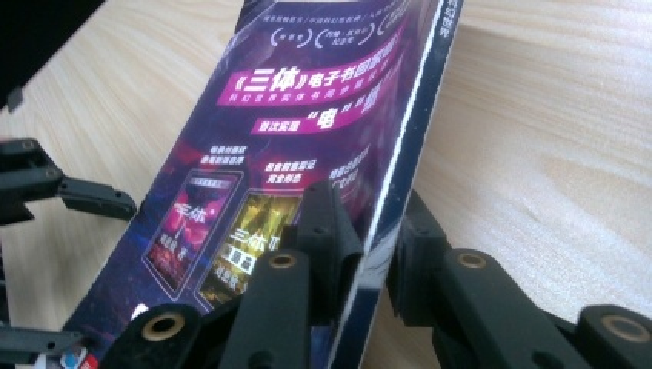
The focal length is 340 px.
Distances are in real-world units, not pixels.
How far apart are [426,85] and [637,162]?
8.6 centimetres

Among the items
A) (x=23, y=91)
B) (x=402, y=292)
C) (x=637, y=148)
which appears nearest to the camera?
(x=402, y=292)

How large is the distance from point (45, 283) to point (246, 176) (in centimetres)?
17.2

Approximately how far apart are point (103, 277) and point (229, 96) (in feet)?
0.419

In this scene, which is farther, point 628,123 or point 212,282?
point 212,282

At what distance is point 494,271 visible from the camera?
6.5 cm

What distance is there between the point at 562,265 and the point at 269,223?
0.110 m

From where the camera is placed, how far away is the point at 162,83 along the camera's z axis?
0.886ft

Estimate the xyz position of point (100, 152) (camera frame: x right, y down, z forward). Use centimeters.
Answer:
(-17.9, -2.5, 26.5)

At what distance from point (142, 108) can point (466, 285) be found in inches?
11.04

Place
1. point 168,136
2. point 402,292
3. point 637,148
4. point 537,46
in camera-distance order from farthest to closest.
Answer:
point 168,136 → point 537,46 → point 637,148 → point 402,292

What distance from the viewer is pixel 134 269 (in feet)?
0.589

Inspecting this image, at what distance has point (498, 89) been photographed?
0.468 feet

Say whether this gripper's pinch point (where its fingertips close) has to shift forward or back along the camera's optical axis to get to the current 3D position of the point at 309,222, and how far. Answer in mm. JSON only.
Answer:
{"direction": "back", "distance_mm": 35}

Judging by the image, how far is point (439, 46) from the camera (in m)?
0.084

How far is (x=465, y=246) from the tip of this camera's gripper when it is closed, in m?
0.046

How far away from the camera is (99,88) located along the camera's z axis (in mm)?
317

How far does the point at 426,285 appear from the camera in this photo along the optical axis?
0.073m

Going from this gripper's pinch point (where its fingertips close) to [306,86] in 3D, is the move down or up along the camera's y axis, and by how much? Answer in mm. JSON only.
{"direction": "up", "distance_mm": 60}

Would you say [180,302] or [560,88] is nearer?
[560,88]

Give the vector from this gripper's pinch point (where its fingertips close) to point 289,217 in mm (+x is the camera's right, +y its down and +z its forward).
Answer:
(-24, 8, 31)

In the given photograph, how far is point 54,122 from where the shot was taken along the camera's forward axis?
32.9cm

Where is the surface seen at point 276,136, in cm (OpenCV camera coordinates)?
(-2.6, -2.5, 17.6)

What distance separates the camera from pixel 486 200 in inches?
4.94

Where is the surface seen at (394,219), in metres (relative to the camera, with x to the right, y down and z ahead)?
(0.016, 0.008, 0.077)

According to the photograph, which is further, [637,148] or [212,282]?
[212,282]

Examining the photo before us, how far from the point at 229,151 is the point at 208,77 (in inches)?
3.53
